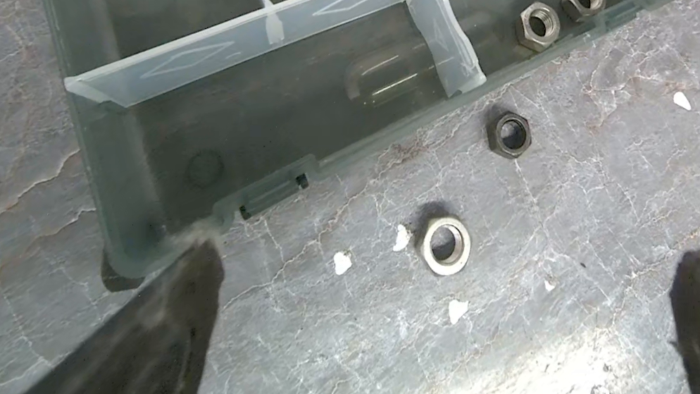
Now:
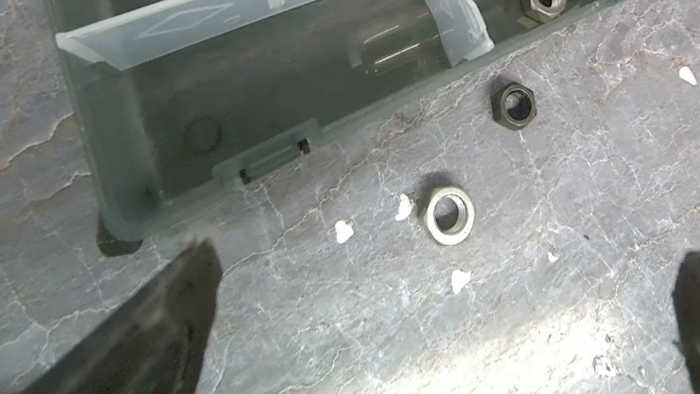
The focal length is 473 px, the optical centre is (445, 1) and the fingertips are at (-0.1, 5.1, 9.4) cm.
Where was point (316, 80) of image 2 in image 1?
[315, 113]
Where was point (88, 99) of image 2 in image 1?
[94, 137]
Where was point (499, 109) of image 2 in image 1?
[495, 138]
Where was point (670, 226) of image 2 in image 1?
[667, 253]
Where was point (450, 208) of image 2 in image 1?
[446, 238]
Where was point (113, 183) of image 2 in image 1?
[116, 219]
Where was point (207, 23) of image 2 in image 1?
[209, 61]
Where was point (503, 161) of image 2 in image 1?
[499, 189]
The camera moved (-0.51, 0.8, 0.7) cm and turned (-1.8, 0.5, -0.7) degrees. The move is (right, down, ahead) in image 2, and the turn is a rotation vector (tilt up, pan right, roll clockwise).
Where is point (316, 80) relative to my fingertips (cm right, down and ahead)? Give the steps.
Same point in image 1: (315, 113)
Lens distortion: small, but non-square pixels can throw off triangulation
Estimated depth ≈ 23.2 cm
Right of the camera ≈ -6.3 cm
Down from the camera ≈ 3.6 cm
Offset = (right, down, depth) - fingertips = (-6.3, 3.6, 23.2) - (-0.1, 5.1, 9.4) = (-6.2, -1.5, 13.8) cm
If I closed now, would that point be between the fingertips? no
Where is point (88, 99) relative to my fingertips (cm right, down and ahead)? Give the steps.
Same point in image 1: (94, 137)
Lens distortion: small, but non-square pixels can throw off triangulation
Estimated depth ≈ 16.8 cm
Right of the camera ≈ -12.8 cm
Down from the camera ≈ 3.3 cm
Offset = (right, down, depth) - fingertips = (-12.8, 3.3, 16.8) - (-0.1, 5.1, 9.4) = (-12.7, -1.8, 7.4) cm
If I closed now, would that point be between the fingertips? no
